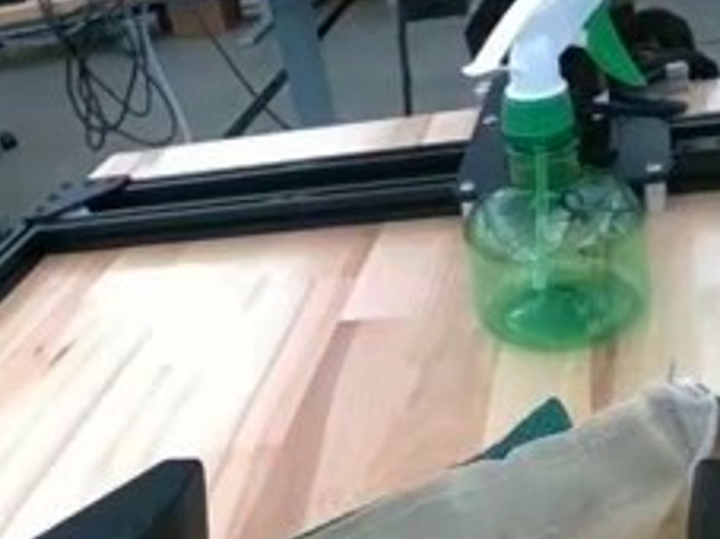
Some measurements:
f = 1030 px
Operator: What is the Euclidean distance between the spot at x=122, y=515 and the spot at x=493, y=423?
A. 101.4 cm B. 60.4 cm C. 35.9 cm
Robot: C
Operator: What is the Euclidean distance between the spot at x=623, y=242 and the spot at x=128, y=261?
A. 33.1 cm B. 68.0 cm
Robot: A
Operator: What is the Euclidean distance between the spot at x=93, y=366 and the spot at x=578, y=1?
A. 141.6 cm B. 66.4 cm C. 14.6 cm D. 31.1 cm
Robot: D
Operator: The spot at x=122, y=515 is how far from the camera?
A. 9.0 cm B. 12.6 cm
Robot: A
